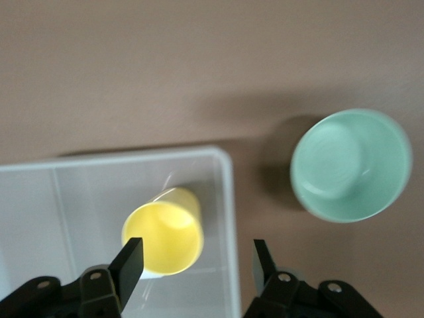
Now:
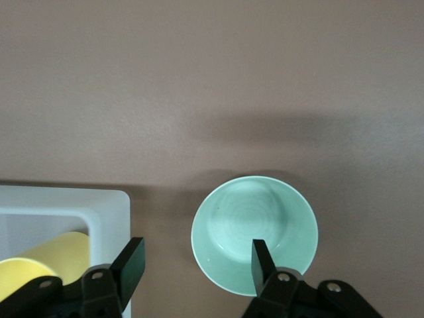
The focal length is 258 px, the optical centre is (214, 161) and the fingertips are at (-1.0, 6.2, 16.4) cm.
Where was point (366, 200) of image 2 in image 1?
out of view
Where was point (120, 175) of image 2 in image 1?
[208, 132]
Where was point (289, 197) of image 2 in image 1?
[373, 130]
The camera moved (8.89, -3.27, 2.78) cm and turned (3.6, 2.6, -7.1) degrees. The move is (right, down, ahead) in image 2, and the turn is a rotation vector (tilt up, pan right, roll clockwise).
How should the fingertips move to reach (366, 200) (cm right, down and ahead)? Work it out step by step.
Same point in image 1: out of view, so can't triangulate
Depth by eye ≈ 28.2 cm
Right of the camera ≈ 16.9 cm
Down from the camera ≈ 4.3 cm
From the fingertips = (right, down, depth) − fingertips = (16.9, 4.3, 28.2) − (-1.0, 6.2, 16.4) = (17.9, -1.9, 11.8) cm
Would the fingertips close on that exact spot? no
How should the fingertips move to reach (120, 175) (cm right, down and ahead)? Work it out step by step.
Same point in image 1: (208, 132)
Lens distortion: small
With the camera's turn undone = (208, 132) rotated by (-3.6, -2.6, 7.1) degrees = (199, 147)
Shift in x = 199 − 120 = 79 px
Pixels from centre = 199 − 214 = -15 px
Depth = (focal length × move right − pixels from centre × move ahead) / shift = (258 × 8.89 − (-15) × 2.78) / 79 = (2293.62 − (-41.7)) / 79 = 2335.32 / 79 = 29.6 cm
Right of the camera = (x − centre x) × depth / focal length = (120 − 214) × 29.6 / 258 = -10.8 cm
Down from the camera = (y − centre y) × depth / focal length = (175 − 161) × 29.6 / 258 = 1.6 cm
From the fingertips = (right, down, depth) − fingertips = (-10.8, 1.6, 29.6) − (-1.0, 6.2, 16.4) = (-9.8, -4.6, 13.2) cm
Would the fingertips close on that exact spot? no
